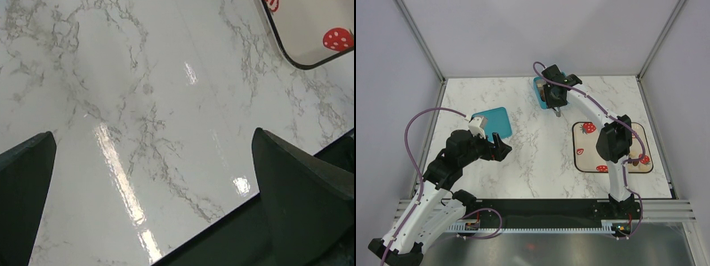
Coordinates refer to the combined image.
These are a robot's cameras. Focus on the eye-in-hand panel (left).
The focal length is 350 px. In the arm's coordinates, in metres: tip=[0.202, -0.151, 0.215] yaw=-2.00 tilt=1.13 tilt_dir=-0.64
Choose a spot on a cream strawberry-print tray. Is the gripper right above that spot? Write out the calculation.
Cream strawberry-print tray: at (306, 13)
Where the gripper would land: (68, 154)
Gap right in the picture ≈ 0.332 m
Gap up in the picture ≈ 0.202 m
Picture right, in the arm's axes = (cos(yaw), sin(yaw)) = (cos(-2.00), sin(-2.00)) = (-0.416, -0.909)
Picture up, in the arm's axes = (-sin(yaw), cos(yaw)) = (0.909, -0.416)
Move = gap right × picture right + gap up × picture up = 0.332 × (-0.416, -0.909) + 0.202 × (0.909, -0.416) = (0.046, -0.386) m
Target = tip + move = (0.202, -0.151) + (0.046, -0.386) = (0.248, -0.537) m
Distance to move = √(0.046² + (-0.386)²) = 0.389 m
Lined up (within 0.02 m)? 0.389 ≥ 0.02, so no
